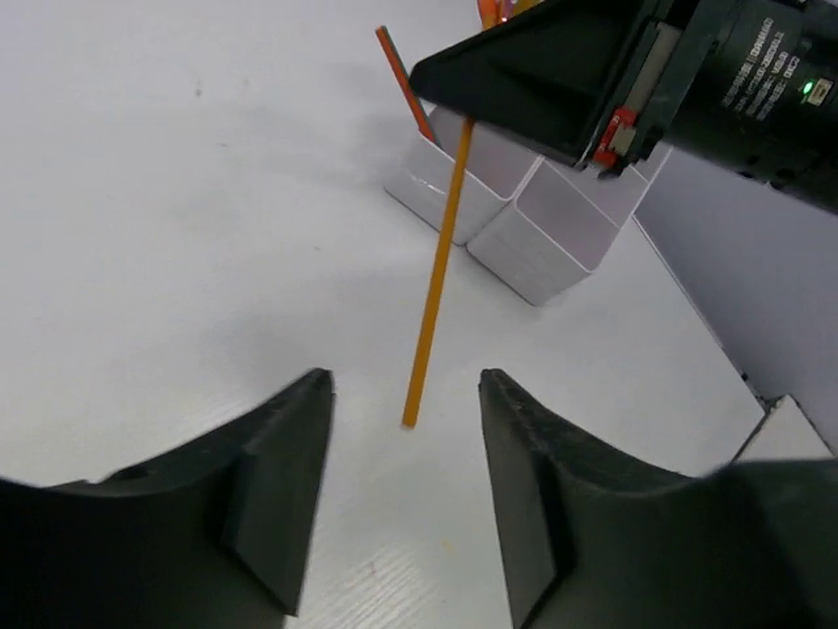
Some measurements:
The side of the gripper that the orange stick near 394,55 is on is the left.
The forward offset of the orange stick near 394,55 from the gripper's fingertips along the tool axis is 285 millimetres.
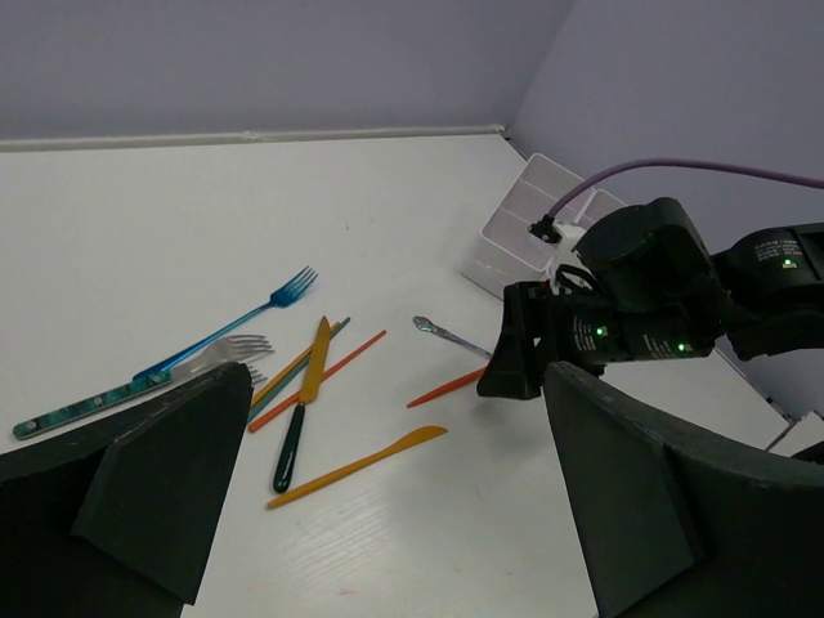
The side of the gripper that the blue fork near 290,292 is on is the left.
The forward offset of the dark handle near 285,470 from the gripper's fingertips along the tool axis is 82 millimetres.
